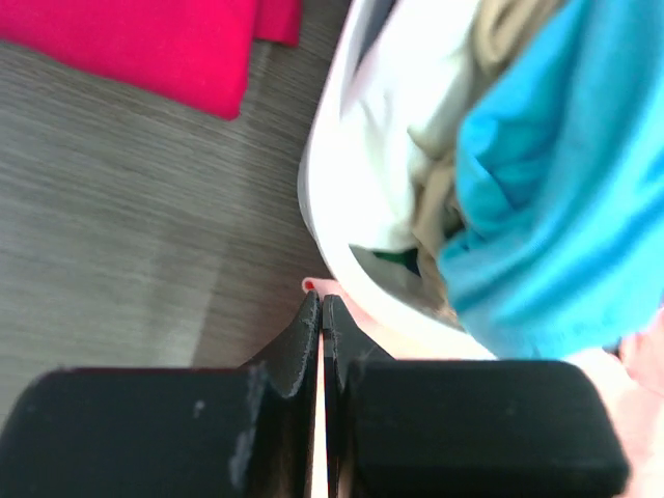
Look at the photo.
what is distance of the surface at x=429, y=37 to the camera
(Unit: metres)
0.154 m from the camera.

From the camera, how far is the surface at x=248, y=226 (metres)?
0.240 m or so.

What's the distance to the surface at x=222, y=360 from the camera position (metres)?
Looks like 0.238 m.

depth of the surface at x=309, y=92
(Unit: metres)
0.250 m from the camera.

